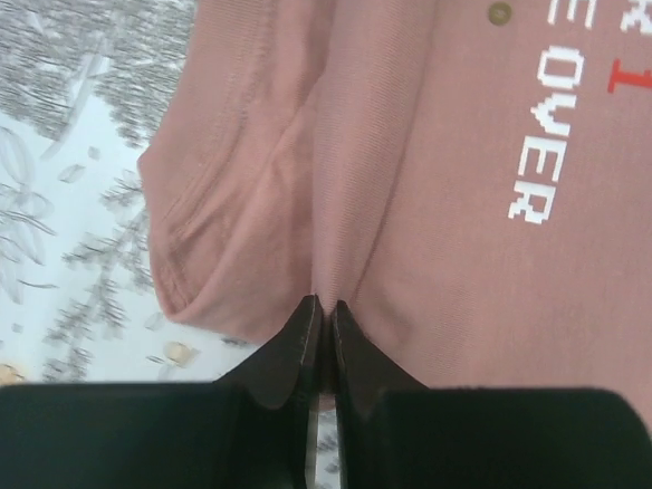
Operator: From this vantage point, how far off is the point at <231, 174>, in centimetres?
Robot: 15.3
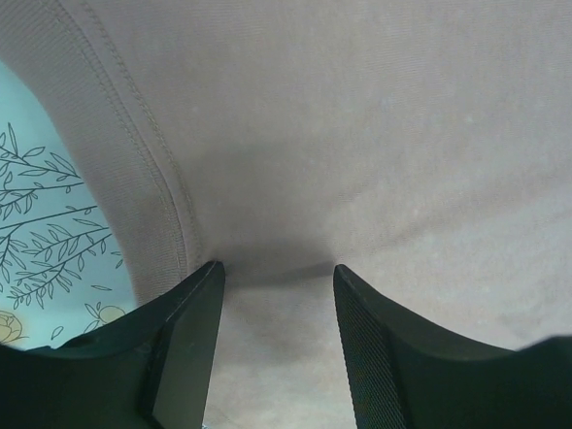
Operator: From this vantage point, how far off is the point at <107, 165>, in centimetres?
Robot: 12.3
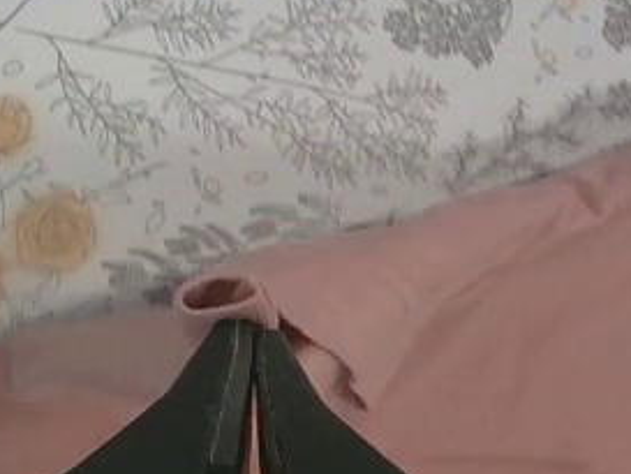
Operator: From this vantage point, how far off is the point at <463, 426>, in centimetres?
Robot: 34.7
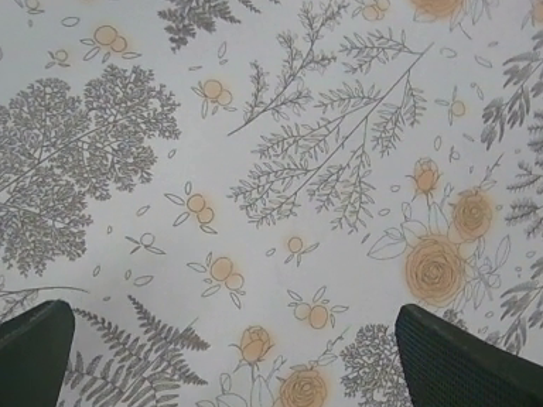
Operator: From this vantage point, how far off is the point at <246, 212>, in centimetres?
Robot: 29.6
